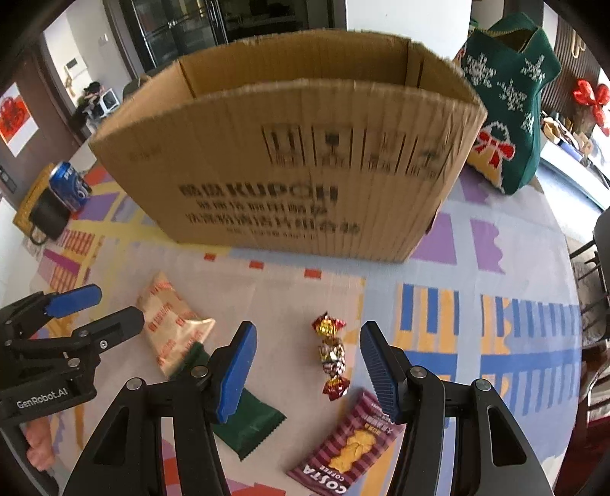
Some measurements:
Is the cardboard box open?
Yes, it's open.
does the camera sit more than 10 centimetres from the foil candy at x=332, y=357
Yes
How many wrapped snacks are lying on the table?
There are four wrapped snacks on the table.
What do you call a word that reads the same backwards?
A word that reads the same backwards is called a palindrome.
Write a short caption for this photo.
Robotic grippers hover over wrapped snacks on a colourful tablecloth, with a cardboard box behind them.
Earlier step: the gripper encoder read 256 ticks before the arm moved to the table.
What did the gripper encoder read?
The gripper encoder read 256 ticks.
